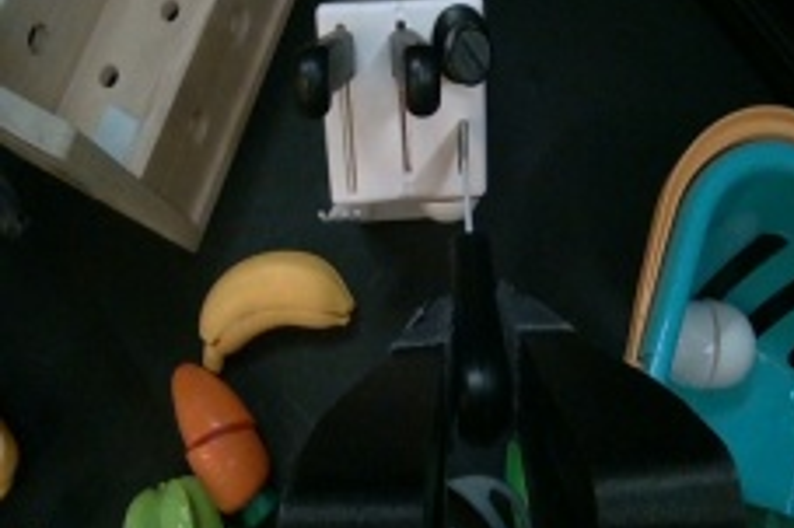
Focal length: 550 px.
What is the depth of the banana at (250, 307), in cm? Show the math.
Physical size ~ 8.0 cm
Endpoints: (201, 326), (339, 276)
Size in the image = sqrt((339 - 201)**2 + (326 - 276)**2) = 147 px
Distance = focal length * physical size / size in the image = 550 * 8.0 / 147 = 29.9 cm
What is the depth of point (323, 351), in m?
0.32
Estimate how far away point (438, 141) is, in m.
0.22
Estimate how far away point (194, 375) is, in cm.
29.9
